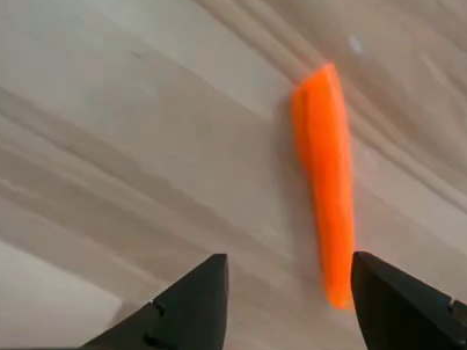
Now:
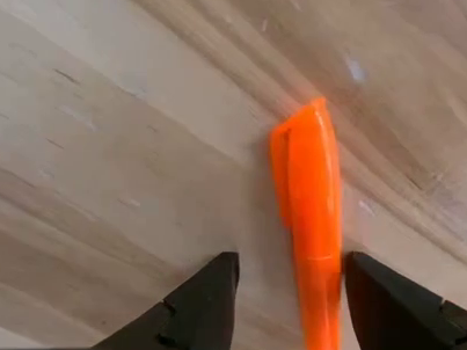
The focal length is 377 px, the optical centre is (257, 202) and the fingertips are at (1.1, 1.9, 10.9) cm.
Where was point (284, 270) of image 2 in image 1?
[305, 213]
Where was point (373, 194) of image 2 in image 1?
[376, 145]
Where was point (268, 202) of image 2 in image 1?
[290, 154]
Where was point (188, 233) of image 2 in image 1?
[226, 182]
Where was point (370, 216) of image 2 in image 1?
[374, 164]
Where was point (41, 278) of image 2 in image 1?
[114, 230]
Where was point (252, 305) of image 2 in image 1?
[278, 247]
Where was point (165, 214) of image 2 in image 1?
[210, 168]
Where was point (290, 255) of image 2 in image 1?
[310, 202]
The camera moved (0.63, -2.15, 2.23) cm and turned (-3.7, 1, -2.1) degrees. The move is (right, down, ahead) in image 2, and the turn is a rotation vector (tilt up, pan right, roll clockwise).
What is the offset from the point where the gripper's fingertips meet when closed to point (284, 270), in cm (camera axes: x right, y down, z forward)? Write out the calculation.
Same point in image 1: (305, 213)
Lens distortion: small
With the camera's turn undone = (305, 213) rotated by (3.7, -1, 2.1) degrees = (298, 190)
Disparity in y = 190 − 270 = -80 px
Pixels from centre = 190 − 202 = -12 px
Depth = (focal length × move down − pixels from centre × move ahead) / disparity = (377 × (-2.15) − (-12) × 2.23) / (-80) = (-810.55 − (-26.76)) / (-80) = -783.79 / (-80) = 9.8 cm
Right of the camera = (x − centre x) × depth / focal length = (284 − 257) × 9.8 / 377 = 0.7 cm
Down from the camera = (y − centre y) × depth / focal length = (270 − 202) × 9.8 / 377 = 1.8 cm
From the fingertips = (right, down, depth) − fingertips = (0.7, 1.8, 9.8) − (1.1, 1.9, 10.9) = (-0.4, -0.1, -1.1) cm
Between the fingers? yes
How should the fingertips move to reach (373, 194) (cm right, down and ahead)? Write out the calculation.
Same point in image 1: (376, 145)
Lens distortion: small
With the camera's turn undone = (376, 145) rotated by (3.7, -1, 2.1) degrees = (373, 125)
Disparity in y = 125 − 194 = -69 px
Pixels from centre = 125 − 202 = -77 px
Depth = (focal length × move down − pixels from centre × move ahead) / disparity = (377 × (-2.15) − (-77) × 2.23) / (-69) = (-810.55 − (-171.71)) / (-69) = -638.84 / (-69) = 9.3 cm
Right of the camera = (x − centre x) × depth / focal length = (373 − 257) × 9.3 / 377 = 2.9 cm
Down from the camera = (y − centre y) × depth / focal length = (194 − 202) × 9.3 / 377 = -0.2 cm
From the fingertips = (right, down, depth) − fingertips = (2.9, -0.2, 9.3) − (1.1, 1.9, 10.9) = (1.8, -2.1, -1.6) cm
Between the fingers? no
